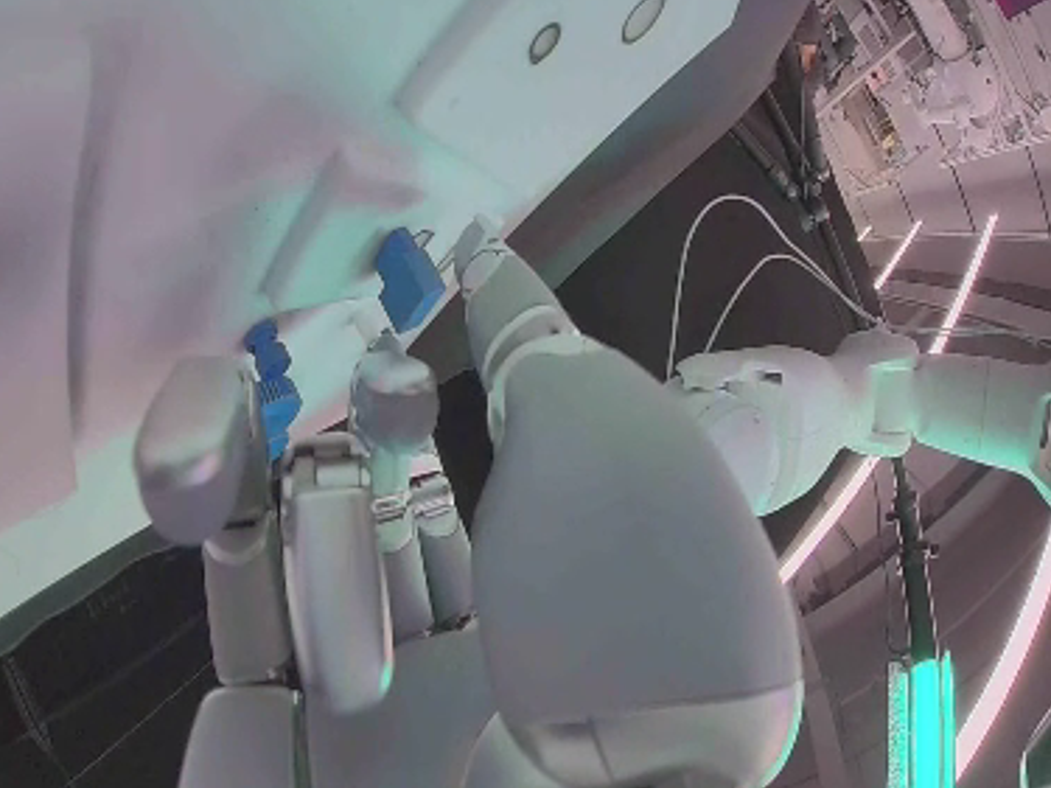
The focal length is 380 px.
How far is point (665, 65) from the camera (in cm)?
16.4
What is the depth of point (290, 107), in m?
0.067
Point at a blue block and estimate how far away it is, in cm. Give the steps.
Location: (413, 284)
Opposite edges: (382, 291), (432, 266)
Size in pixels = sqrt((432 - 382)^2 + (291 - 266)^2) = 56 px
Real size: about 2.0 cm
Depth = focal length * real size / size in pixels = 380 * 2.0 / 56 = 13.6 cm
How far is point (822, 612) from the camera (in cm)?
208.1
